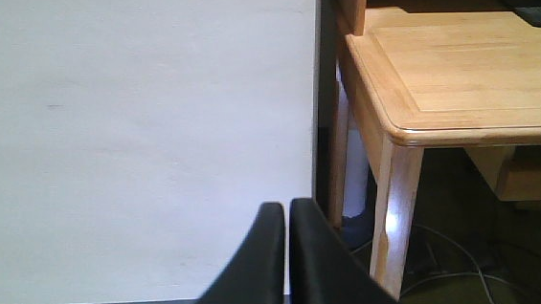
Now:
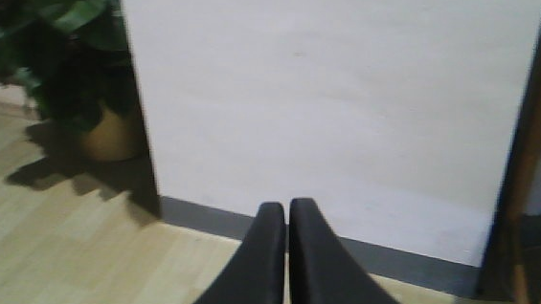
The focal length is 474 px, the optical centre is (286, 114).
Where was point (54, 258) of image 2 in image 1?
out of view
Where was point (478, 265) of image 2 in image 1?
hidden
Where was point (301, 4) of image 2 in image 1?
[38, 44]
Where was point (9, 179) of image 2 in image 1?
out of view
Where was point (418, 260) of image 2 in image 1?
hidden
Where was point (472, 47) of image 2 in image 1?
[254, 72]
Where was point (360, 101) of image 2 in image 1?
[145, 149]
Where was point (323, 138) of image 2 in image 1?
[111, 197]
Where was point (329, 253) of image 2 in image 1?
on the gripper
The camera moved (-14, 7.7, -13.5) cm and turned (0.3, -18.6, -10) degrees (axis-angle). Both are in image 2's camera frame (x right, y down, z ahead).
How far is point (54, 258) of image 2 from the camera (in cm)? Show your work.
In image 1: out of view, so can't triangulate
Estimated depth ≈ 137.7 cm
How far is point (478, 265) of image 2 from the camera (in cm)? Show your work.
In image 1: hidden, so can't triangulate
Estimated depth ≈ 119.0 cm
